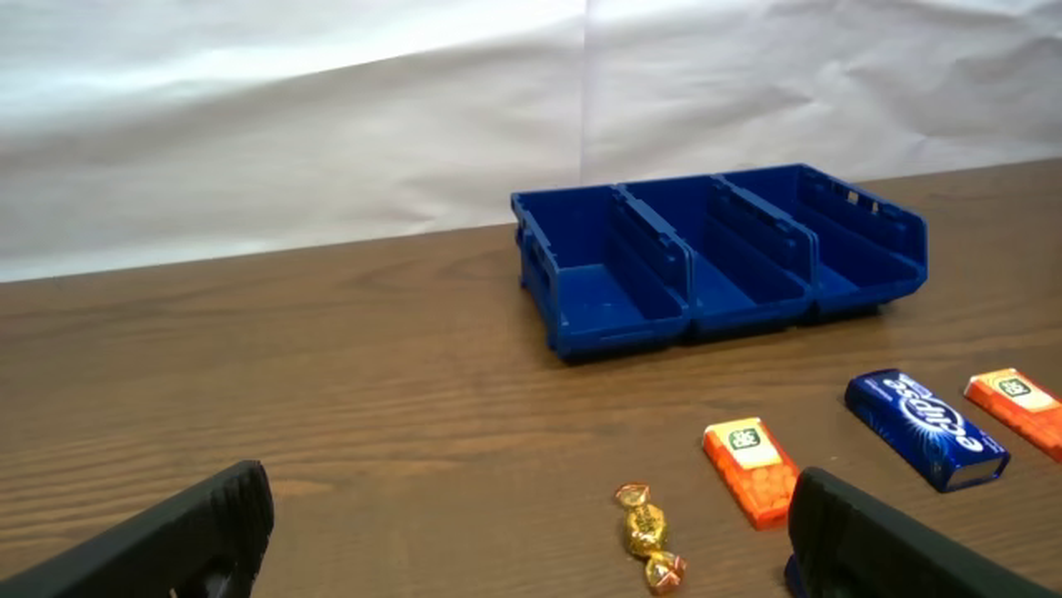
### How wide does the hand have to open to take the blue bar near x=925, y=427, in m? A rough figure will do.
0.04 m

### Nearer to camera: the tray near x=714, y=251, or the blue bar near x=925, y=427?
the blue bar

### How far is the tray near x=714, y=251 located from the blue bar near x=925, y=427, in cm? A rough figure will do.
24 cm

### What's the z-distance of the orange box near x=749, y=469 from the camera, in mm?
296 mm

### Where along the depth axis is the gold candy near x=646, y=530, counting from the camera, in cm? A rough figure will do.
27 cm

